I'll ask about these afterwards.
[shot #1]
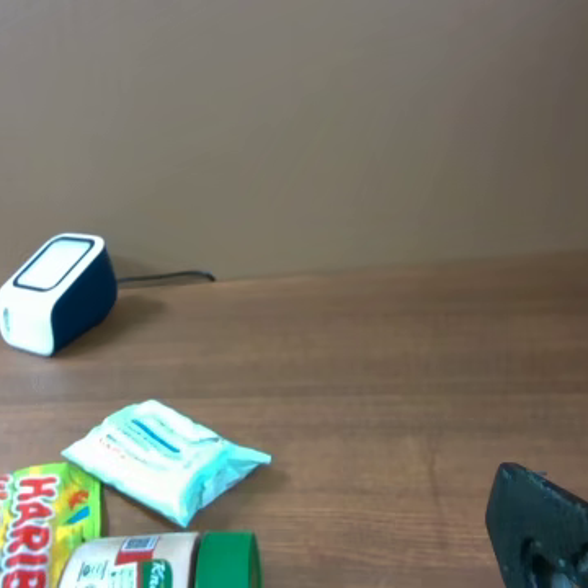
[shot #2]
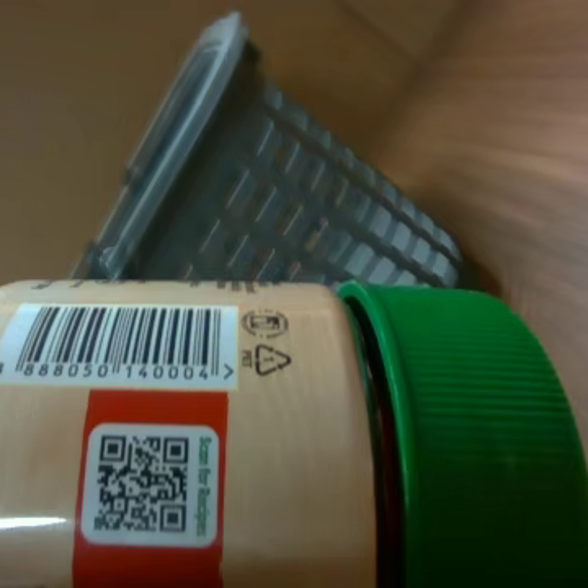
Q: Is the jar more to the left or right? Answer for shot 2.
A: left
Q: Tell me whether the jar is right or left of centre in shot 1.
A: left
